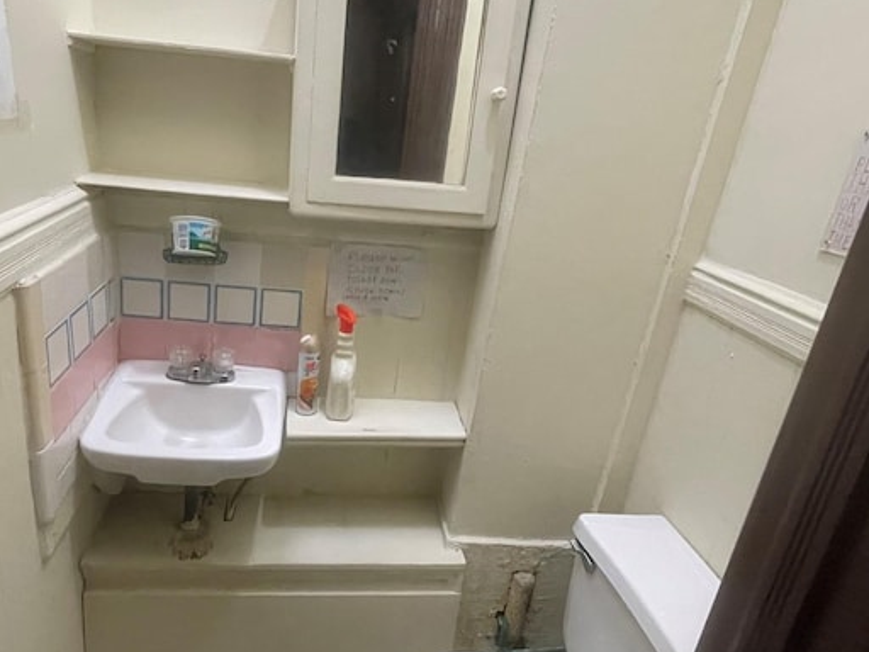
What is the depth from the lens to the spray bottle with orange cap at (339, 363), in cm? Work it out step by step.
Opposite edges: (350, 306), (337, 422)
True size parallel to the image plane ≈ 28.0 cm
Size in the image = √((350 − 337)² + (422 − 306)²) = 117 px
Focal length ≈ 590 px
Depth = focal length × true size / size in the image = 590 × 28.0 / 117 = 141.2 cm
